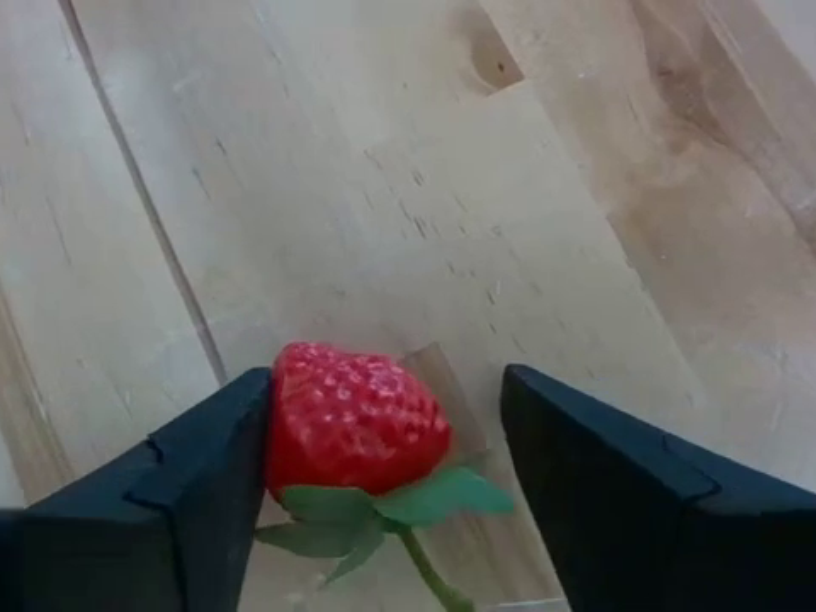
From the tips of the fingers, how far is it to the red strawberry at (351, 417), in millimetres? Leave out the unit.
27
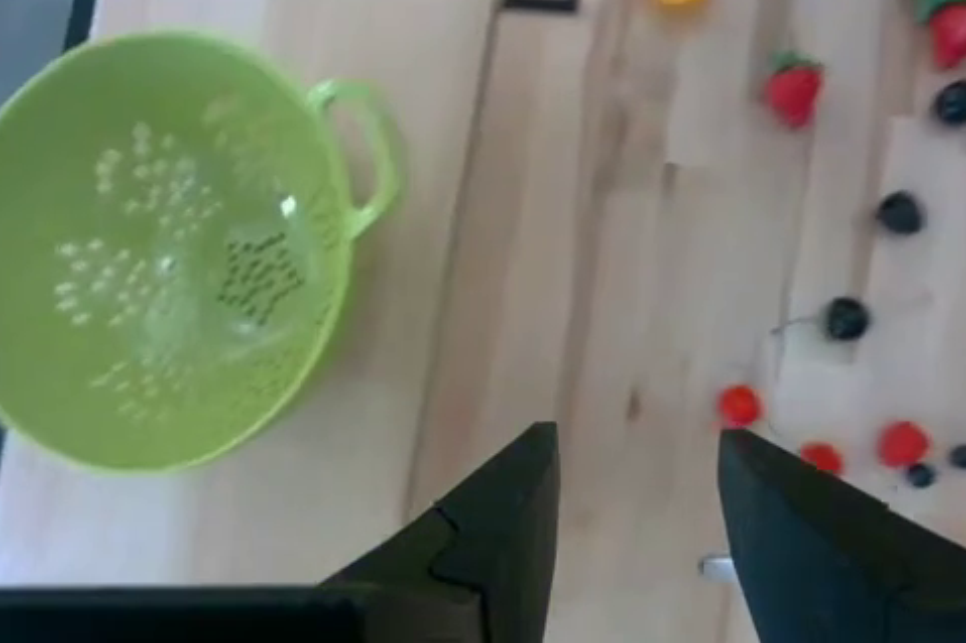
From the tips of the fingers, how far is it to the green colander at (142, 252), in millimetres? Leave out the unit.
261
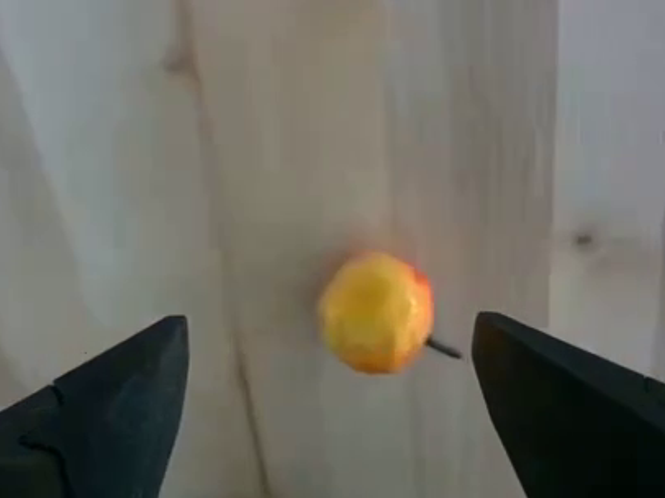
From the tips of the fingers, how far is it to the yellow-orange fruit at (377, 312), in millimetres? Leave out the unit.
33
